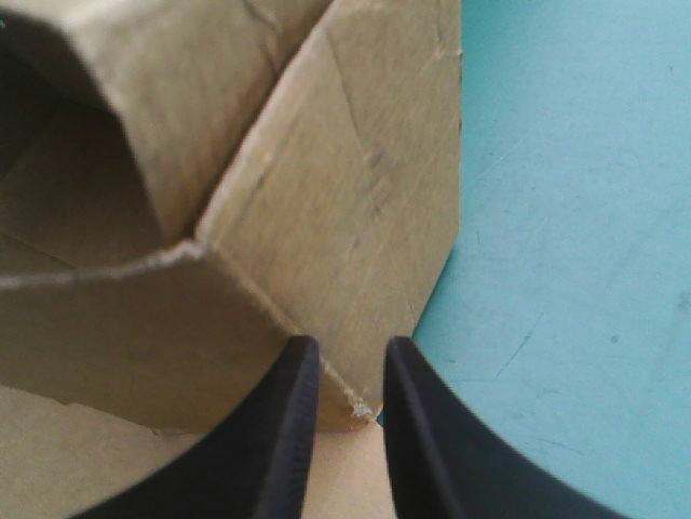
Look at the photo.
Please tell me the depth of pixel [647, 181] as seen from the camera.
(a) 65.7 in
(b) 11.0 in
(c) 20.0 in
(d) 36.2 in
(b)

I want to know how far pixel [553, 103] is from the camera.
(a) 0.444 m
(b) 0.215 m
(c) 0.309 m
(c)

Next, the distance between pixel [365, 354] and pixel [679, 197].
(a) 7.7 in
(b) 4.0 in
(a)

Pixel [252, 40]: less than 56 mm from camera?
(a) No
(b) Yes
(a)

